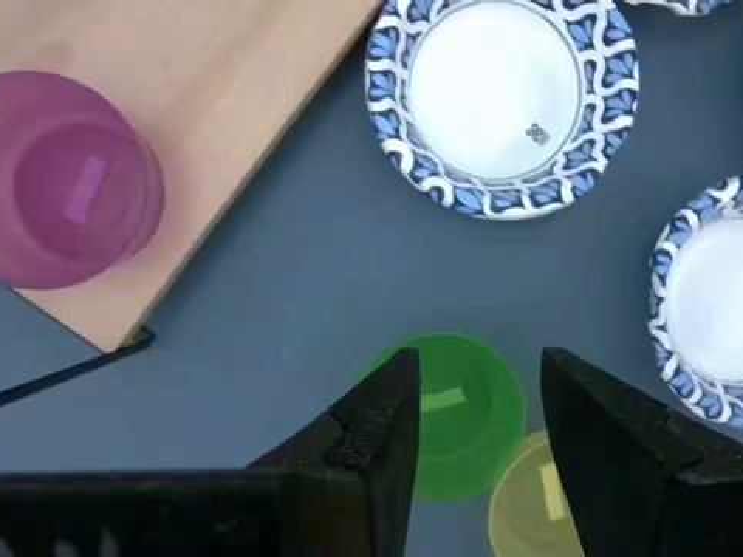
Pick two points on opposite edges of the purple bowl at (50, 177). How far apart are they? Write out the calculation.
Actual size: about 12.0 cm
Edges: (51, 73), (51, 290)
Apparent size = 290 - 73 = 217 px
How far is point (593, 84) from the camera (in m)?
0.369
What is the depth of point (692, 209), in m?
0.351
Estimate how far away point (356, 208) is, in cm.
38.3
